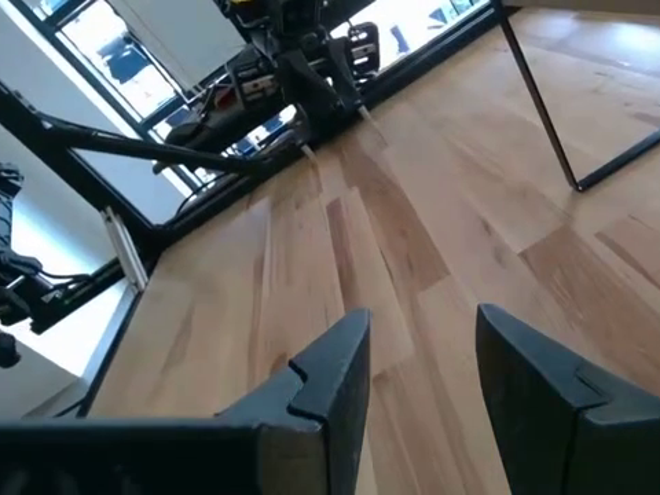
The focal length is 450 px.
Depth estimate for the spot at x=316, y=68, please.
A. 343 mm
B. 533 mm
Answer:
B
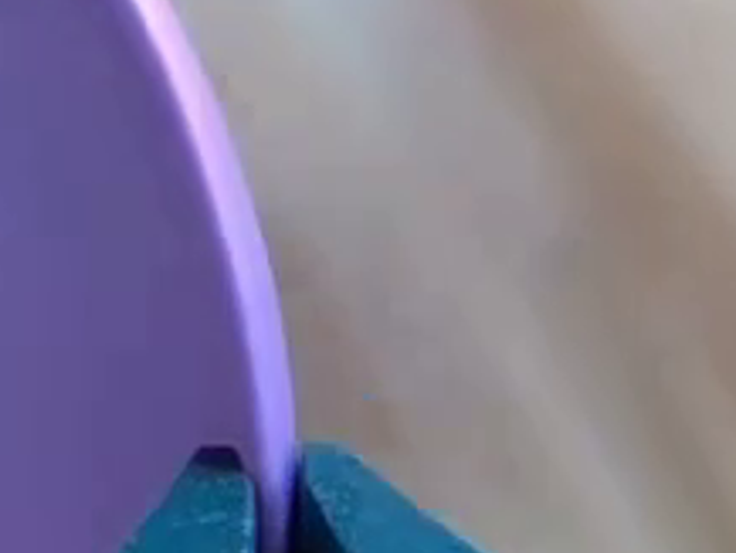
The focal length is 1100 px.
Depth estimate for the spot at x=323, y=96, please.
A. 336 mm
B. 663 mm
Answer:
A
